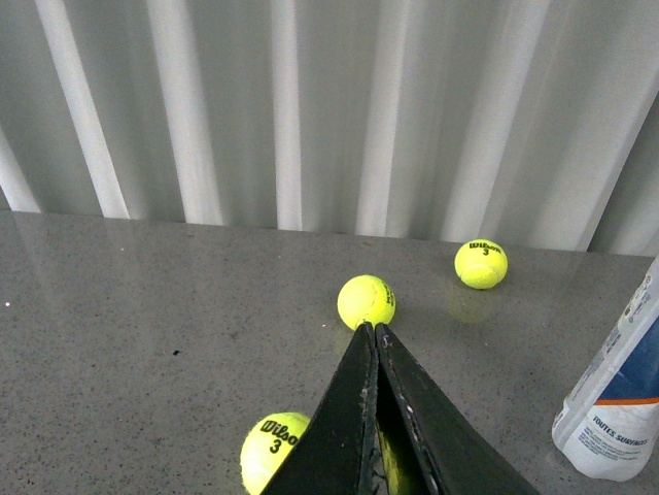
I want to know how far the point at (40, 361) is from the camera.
Roughly 42.4 cm.
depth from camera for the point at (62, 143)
Roughly 65.0 cm.
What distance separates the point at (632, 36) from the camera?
Roughly 50.6 cm.
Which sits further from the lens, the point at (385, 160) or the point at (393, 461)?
The point at (385, 160).
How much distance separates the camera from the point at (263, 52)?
Roughly 55.0 cm.
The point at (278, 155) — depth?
Roughly 62.3 cm.
